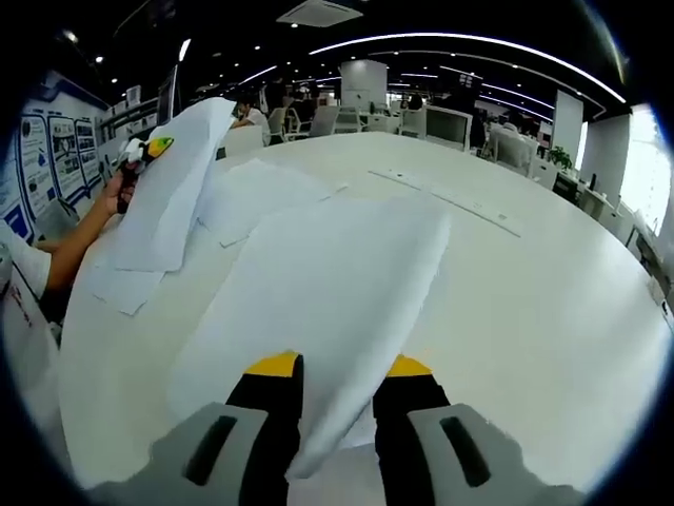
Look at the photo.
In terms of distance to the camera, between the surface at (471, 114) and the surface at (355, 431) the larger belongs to the surface at (471, 114).
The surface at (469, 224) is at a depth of 25 centimetres.
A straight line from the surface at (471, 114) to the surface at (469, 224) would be 177 centimetres long.
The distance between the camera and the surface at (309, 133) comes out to 214 centimetres.
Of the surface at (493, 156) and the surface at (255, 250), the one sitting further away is the surface at (493, 156).
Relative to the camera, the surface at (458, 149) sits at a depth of 153 centimetres.
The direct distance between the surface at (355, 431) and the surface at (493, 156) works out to 244 centimetres.
